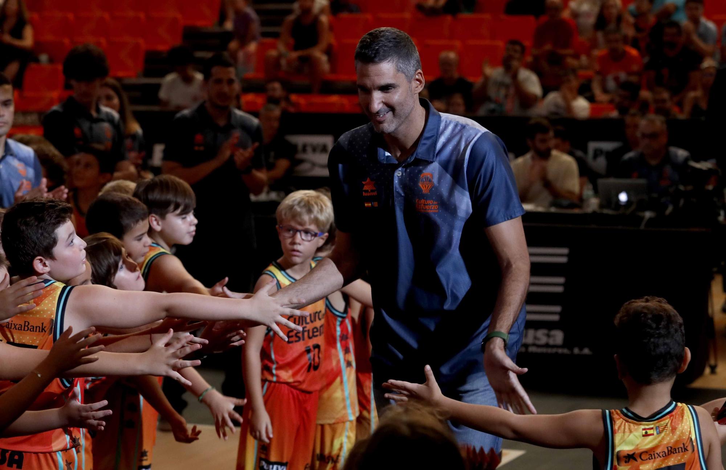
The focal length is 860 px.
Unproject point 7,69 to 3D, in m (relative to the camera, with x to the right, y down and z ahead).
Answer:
(-5.25, -2.44, 12.72)

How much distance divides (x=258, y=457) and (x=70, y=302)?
165 cm

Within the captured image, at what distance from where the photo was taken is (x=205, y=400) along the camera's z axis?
3.64 metres

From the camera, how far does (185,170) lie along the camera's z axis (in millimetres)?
6176

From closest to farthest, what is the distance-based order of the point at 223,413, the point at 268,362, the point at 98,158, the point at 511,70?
the point at 223,413, the point at 268,362, the point at 98,158, the point at 511,70

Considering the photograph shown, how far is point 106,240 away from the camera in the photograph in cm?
365

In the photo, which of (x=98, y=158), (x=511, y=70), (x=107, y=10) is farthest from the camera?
(x=107, y=10)

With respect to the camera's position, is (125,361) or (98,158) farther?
(98,158)

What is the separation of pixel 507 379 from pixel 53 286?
1520 mm

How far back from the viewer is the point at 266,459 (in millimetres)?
4137

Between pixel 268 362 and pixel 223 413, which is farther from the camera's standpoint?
pixel 268 362

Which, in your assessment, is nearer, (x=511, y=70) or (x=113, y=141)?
(x=113, y=141)

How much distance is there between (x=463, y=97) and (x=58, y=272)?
786cm

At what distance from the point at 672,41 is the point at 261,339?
805cm

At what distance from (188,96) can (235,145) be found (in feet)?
17.8

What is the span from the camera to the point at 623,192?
730 centimetres

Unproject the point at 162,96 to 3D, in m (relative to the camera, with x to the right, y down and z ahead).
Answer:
(-2.69, -1.86, 11.55)

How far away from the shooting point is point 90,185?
5.87 meters

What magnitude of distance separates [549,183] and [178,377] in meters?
6.02

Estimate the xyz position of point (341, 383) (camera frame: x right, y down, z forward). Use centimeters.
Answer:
(-12, 79, 457)

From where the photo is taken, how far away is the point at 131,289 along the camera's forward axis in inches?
145

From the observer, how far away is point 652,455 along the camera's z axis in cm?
265

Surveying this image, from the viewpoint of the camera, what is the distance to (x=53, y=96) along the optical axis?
42.7 feet
